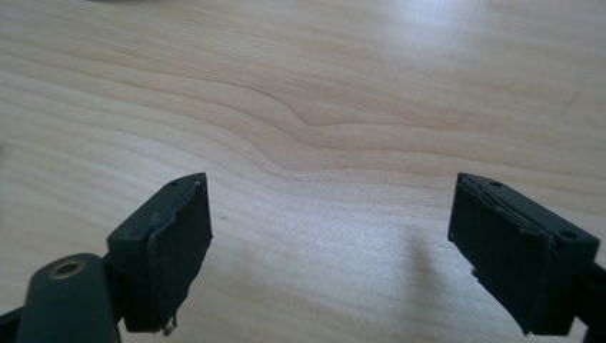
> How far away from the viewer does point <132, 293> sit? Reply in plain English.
The range from the camera to point <132, 293> is 6.5 cm.
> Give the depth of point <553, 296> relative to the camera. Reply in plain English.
Point <553, 296> has a depth from the camera of 6.4 cm.
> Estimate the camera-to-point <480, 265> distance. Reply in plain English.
The range from the camera to point <480, 265> is 8.2 cm.
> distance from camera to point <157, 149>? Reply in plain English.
The z-distance from the camera to point <157, 149> is 14.3 cm.
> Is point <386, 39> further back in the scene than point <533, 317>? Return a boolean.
True
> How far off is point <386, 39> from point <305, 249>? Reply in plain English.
The distance of point <305, 249> from point <386, 39> is about 11.8 cm.
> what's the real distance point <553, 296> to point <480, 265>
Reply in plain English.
Point <480, 265> lies at a distance from point <553, 296> of about 1.8 cm.
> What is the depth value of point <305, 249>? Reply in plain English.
Relative to the camera, point <305, 249> sits at a depth of 11.8 cm.
